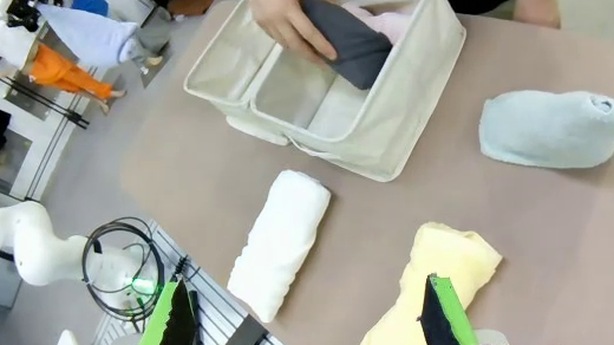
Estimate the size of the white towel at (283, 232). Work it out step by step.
Actual size ≈ 20.5 cm
Endpoints: (249, 304), (310, 179)
Size in pixels = √((310 − 249)² + (304 − 179)²) = 139 px
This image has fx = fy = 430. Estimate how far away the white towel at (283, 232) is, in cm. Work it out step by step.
Distance = focal length × actual size ÷ size in pixels = 430 × 20.5 ÷ 139 = 63.4 cm
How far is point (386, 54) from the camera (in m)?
0.595
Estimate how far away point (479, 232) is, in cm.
50.9
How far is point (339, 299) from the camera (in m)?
0.587
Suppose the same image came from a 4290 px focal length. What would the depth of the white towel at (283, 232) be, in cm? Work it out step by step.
Distance = focal length × actual size ÷ size in pixels = 4290 × 20.5 ÷ 139 = 632.7 cm
